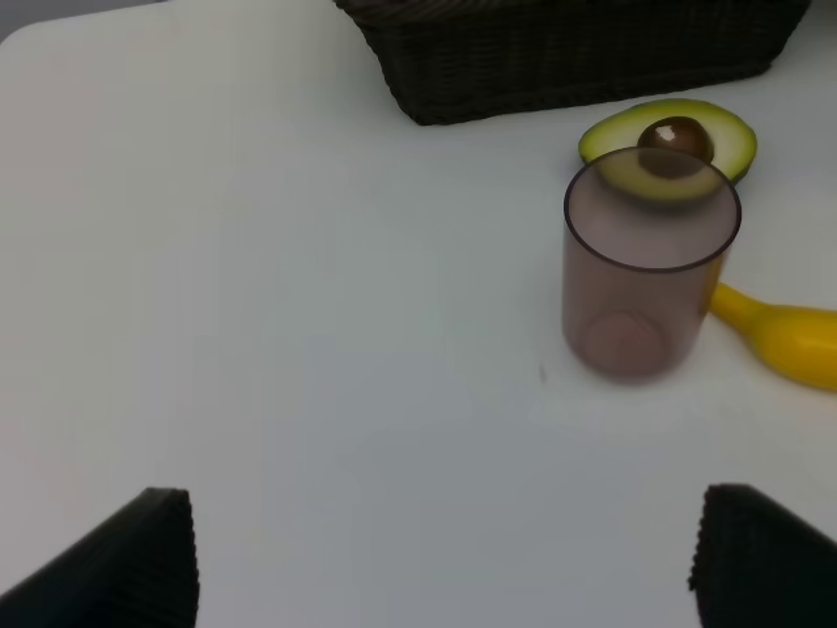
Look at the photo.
Query: whats closer to the camera the translucent mauve cup or the avocado
(a) the avocado (b) the translucent mauve cup
Result: (b) the translucent mauve cup
Query: The translucent mauve cup less wide than 3cm?
(a) Yes (b) No
Result: (b) No
Query: Work out how long the translucent mauve cup is.
(a) 10cm (b) 14cm
Result: (a) 10cm
